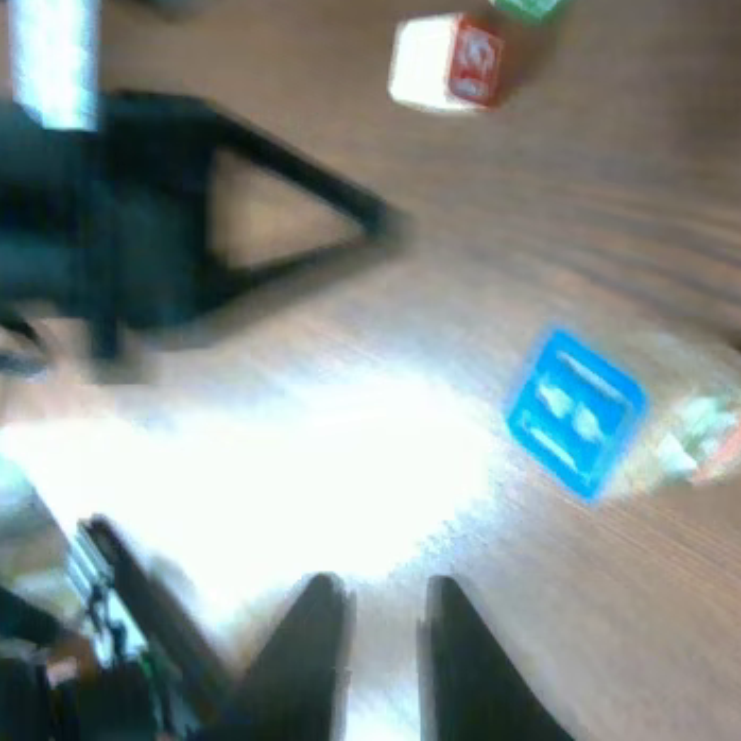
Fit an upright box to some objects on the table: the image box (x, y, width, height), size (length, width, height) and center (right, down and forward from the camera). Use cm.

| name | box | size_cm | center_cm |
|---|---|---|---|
| red and white box | [389, 13, 114, 100] | [3.6, 3.5, 3.1] | [3.5, -12.5, 28.7] |

